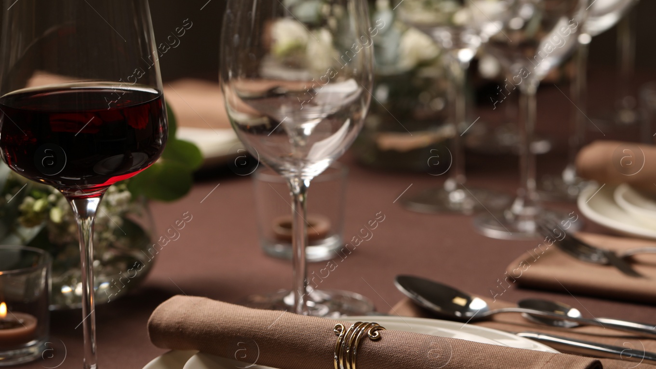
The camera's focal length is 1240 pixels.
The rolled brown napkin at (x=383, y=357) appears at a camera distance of 670 millimetres.
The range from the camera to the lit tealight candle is 799 millimetres.
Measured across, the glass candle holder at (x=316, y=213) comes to 71 millimetres.
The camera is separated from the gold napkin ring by 676 millimetres.
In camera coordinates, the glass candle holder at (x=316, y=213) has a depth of 1046 millimetres.
